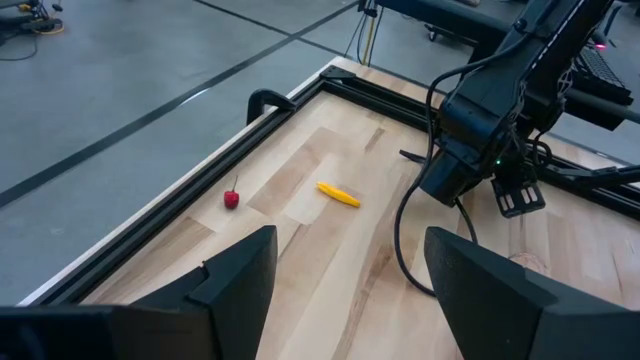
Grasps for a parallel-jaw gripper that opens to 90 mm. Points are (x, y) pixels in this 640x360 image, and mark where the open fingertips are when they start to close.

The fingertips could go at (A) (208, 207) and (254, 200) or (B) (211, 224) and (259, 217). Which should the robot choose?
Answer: A

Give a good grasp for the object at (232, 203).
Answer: [[215, 202], [247, 201]]

